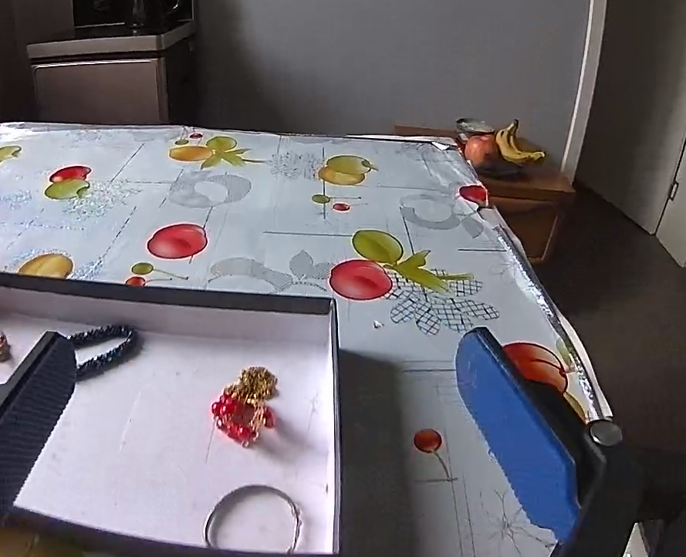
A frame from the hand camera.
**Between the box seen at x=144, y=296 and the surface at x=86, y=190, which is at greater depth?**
the surface at x=86, y=190

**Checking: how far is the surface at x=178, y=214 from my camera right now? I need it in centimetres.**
44.4cm

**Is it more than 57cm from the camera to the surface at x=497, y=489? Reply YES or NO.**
NO

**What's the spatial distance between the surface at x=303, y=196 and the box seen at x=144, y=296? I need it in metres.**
0.243m

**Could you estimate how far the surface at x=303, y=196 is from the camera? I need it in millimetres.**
495mm

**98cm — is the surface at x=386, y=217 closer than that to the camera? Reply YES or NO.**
YES

